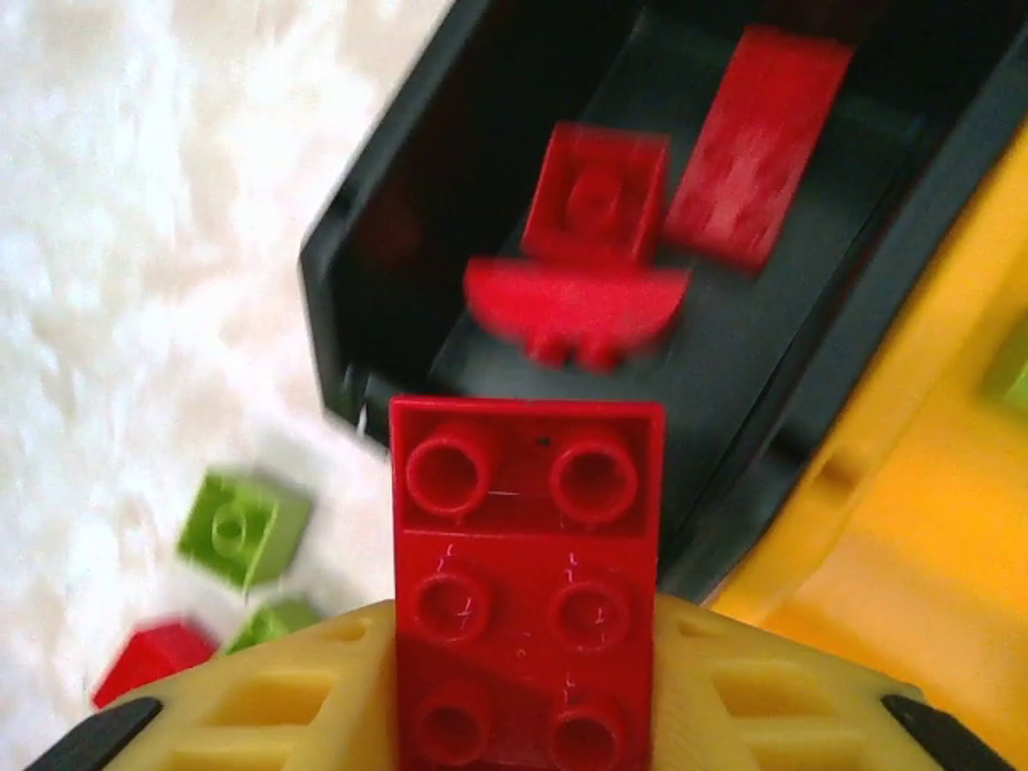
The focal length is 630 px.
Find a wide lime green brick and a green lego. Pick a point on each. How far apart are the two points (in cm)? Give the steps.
Wide lime green brick: at (248, 521), depth ≈ 21.0 cm
Green lego: at (1004, 386), depth ≈ 16.4 cm
Gap across the image ≈ 22.2 cm
Depth gap = 21.0 − 16.4 = 4.6 cm
Total distance = √(gap across the image² + depth gap²) = √(22.2² + 4.6²) = 22.7 cm
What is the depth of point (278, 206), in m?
0.248
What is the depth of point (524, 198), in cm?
21.4
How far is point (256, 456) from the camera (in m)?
0.237
